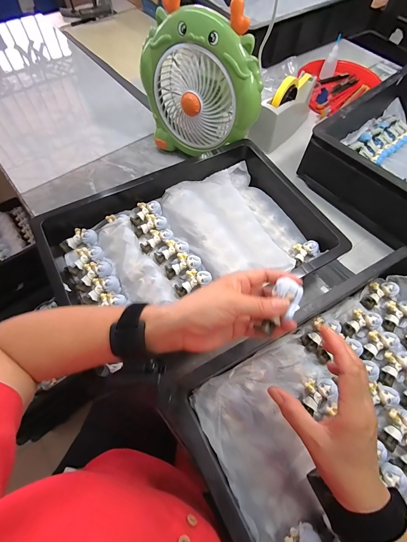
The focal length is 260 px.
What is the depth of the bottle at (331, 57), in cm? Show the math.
Opposite edges: (339, 34), (324, 79)
Real span ≈ 14.0 cm
Span in the image = √((339 − 324)² + (79 − 34)²) = 47 px
Depth = focal length × real span ÷ span in the image = 260 × 14.0 ÷ 47 = 77.4 cm
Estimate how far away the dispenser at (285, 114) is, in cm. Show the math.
Opposite edges: (315, 78), (254, 143)
Real span ≈ 22.1 cm
Span in the image = √((315 − 254)² + (143 − 78)²) = 89 px
Depth = focal length × real span ÷ span in the image = 260 × 22.1 ÷ 89 = 64.6 cm
